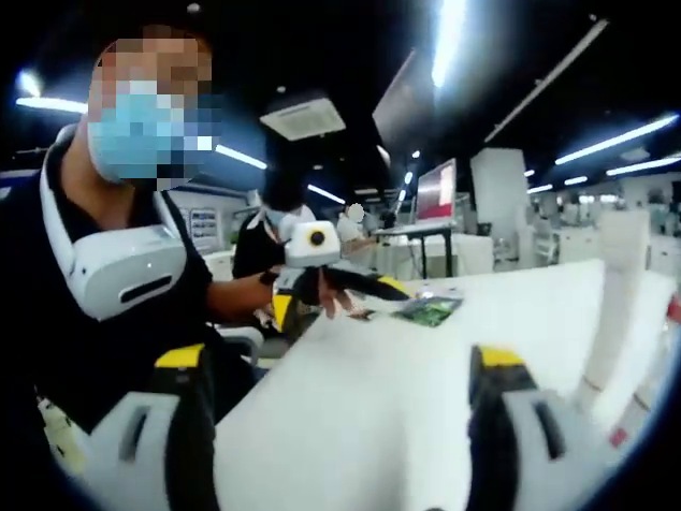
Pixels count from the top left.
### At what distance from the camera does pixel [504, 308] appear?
approx. 379 mm

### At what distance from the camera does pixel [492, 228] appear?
approx. 3875 mm

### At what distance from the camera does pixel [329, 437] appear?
approx. 160 mm

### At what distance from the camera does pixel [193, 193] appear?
approx. 4584 mm

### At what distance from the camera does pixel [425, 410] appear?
approx. 180 mm

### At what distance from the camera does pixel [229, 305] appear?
approx. 412 mm

